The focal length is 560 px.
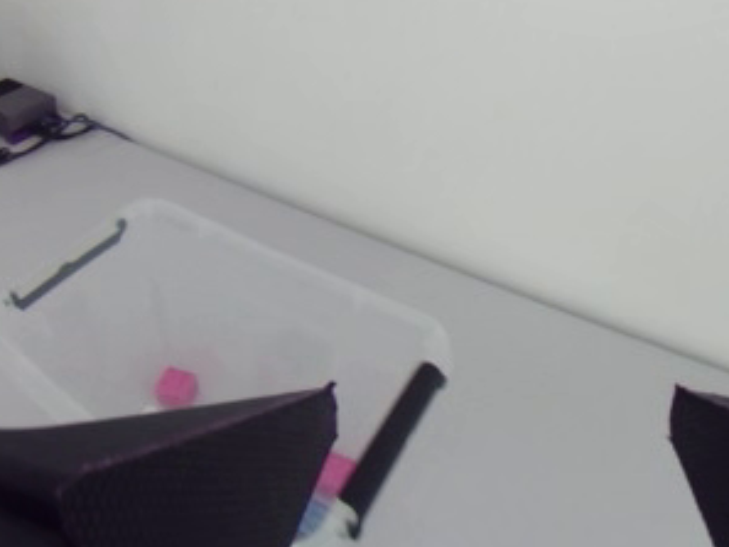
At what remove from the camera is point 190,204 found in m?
0.766

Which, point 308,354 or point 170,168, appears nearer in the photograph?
point 308,354

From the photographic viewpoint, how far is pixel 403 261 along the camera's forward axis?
0.705 m

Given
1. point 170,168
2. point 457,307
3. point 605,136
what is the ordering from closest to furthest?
1. point 605,136
2. point 457,307
3. point 170,168

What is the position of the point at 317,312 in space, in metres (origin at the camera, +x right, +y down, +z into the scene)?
(-0.034, 0.028, 0.397)

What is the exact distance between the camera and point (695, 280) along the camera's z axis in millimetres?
555

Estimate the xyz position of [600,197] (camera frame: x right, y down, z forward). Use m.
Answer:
(0.255, -0.084, 0.567)

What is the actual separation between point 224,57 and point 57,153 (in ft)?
1.240

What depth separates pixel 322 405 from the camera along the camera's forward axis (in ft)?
0.333

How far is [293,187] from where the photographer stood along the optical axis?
30.80 inches

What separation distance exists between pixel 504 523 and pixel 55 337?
0.389 meters

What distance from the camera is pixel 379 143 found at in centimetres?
67.4

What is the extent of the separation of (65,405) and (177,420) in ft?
0.848

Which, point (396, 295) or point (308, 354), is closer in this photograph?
point (308, 354)

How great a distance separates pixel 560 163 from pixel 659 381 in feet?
0.903

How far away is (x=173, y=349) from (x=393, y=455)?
305 millimetres

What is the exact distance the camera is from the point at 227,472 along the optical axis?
0.072 metres

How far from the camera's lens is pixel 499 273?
0.685 m

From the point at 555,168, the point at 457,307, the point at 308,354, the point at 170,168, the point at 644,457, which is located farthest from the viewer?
the point at 170,168

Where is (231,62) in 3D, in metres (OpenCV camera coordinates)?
(-0.196, -0.285, 0.726)

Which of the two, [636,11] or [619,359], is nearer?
[636,11]

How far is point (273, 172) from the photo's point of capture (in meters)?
0.787

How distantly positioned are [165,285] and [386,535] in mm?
275
